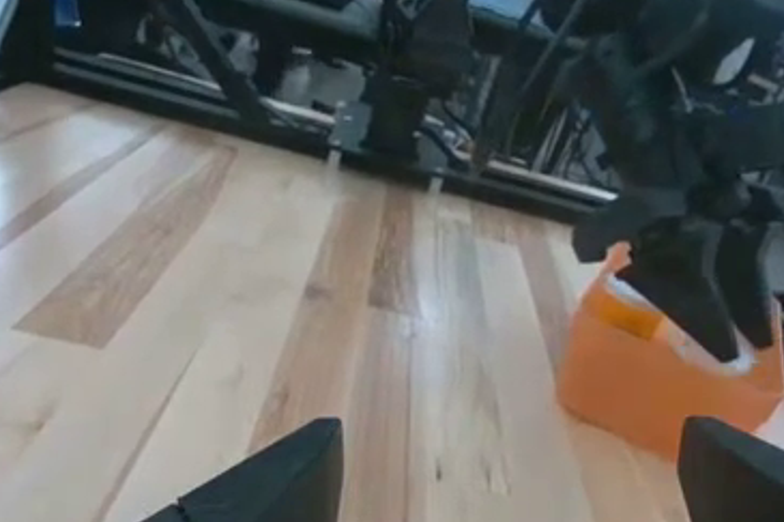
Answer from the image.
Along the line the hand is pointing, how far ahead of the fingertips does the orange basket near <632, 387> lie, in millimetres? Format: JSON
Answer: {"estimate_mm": 283}
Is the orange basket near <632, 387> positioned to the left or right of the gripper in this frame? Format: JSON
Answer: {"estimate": "right"}
